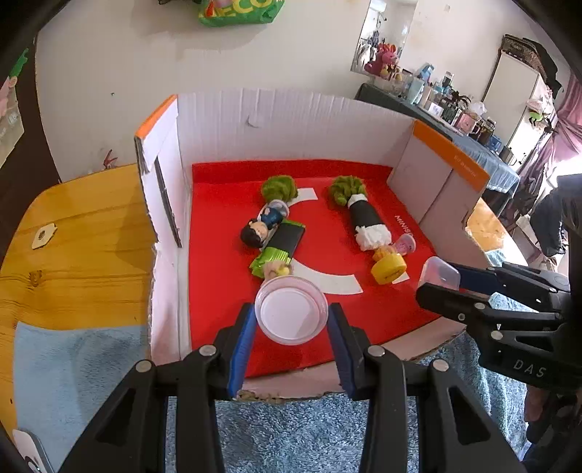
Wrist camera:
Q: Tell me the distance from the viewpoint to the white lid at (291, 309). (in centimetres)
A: Roughly 12.4 cm.
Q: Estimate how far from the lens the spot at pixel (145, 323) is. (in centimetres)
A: The camera is 13.4 cm from the spot at pixel (145, 323).
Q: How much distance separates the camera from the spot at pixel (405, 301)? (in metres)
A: Around 0.172 m.
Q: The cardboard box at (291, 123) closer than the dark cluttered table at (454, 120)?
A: Yes.
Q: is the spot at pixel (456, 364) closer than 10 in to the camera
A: Yes.
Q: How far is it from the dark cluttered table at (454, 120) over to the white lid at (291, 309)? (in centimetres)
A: I get 143.2 cm.
